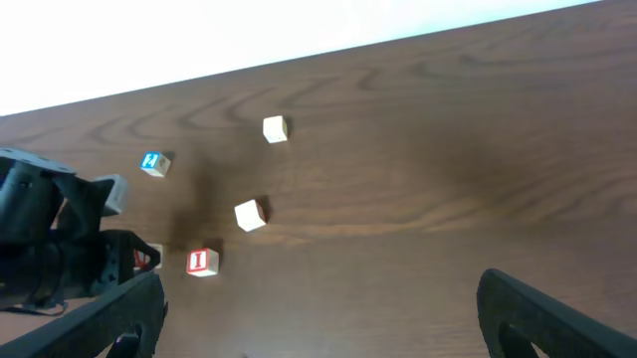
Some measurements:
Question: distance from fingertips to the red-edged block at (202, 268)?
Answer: 0.369 m

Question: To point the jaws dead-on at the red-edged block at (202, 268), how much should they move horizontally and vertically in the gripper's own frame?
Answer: 0.150 m to the left / 0.212 m down

